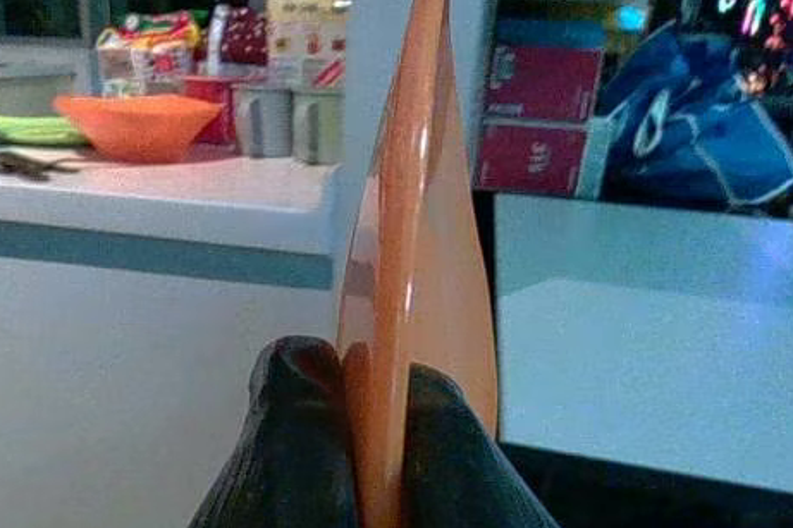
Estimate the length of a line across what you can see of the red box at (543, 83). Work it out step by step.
Physical size ≈ 10.0 cm
Edges: (541, 118), (546, 45)
Size in pixels = √((546 - 541)² + (118 - 45)²) = 73 px
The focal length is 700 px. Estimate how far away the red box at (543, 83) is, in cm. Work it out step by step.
Distance = focal length · physical size / size in pixels = 700 · 10.0 / 73 = 95.9 cm
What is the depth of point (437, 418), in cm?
7.0
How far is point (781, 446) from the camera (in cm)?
40.3
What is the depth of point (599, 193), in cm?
104.1
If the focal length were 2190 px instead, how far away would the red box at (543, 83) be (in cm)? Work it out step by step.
Distance = focal length · physical size / size in pixels = 2190 · 10.0 / 73 = 300.0 cm
